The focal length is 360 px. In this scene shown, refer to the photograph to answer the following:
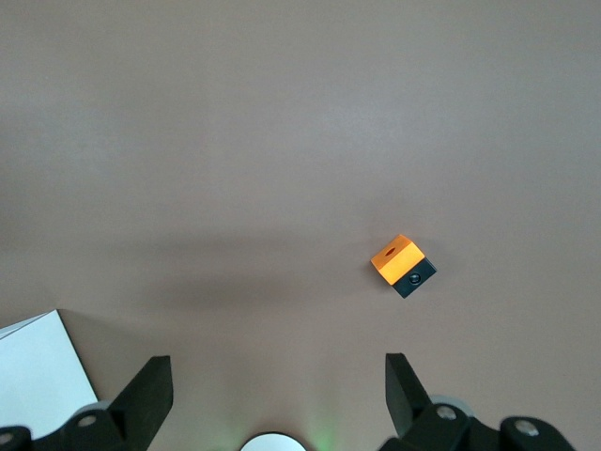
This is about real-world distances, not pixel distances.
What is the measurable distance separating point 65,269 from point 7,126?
26.6cm

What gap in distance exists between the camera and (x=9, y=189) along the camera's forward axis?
25.27 inches

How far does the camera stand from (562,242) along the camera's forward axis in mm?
646

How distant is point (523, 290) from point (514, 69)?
1.271 feet

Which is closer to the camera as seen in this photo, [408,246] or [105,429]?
[105,429]

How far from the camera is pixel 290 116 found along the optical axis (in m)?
0.618

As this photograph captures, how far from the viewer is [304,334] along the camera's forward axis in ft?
2.231

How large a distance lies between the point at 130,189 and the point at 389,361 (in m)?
0.613

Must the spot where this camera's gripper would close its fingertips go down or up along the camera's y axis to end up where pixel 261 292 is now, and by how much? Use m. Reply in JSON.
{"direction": "down", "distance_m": 0.061}

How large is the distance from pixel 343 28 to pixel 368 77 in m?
0.089

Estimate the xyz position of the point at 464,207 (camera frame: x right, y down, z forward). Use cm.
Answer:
(28.5, -3.5, 63.8)

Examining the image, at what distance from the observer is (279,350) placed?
68.6 centimetres

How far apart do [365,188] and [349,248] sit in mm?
110

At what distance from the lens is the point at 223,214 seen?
2.119 feet

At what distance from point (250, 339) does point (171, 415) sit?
228 mm

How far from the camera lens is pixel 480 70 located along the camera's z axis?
1.976 ft

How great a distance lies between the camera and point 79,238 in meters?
0.655

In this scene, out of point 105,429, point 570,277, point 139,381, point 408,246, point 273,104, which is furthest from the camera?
point 570,277

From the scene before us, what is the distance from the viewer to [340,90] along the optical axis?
610 millimetres

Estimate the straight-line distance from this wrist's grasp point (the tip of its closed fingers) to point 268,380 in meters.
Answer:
0.584

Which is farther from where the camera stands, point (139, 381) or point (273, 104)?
point (273, 104)

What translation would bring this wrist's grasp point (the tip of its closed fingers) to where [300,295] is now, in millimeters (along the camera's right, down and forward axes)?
(7, 66, 504)

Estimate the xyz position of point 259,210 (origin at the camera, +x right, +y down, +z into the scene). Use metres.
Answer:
(-0.076, -0.028, 0.644)

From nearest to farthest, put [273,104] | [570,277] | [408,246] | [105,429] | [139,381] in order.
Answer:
[105,429] < [139,381] < [408,246] < [273,104] < [570,277]

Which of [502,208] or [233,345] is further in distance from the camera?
[233,345]

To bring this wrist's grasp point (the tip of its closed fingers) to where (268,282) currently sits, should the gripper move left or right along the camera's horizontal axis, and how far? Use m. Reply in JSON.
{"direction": "left", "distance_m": 0.052}

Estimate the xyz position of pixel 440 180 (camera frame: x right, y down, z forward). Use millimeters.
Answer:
(241, -80, 632)
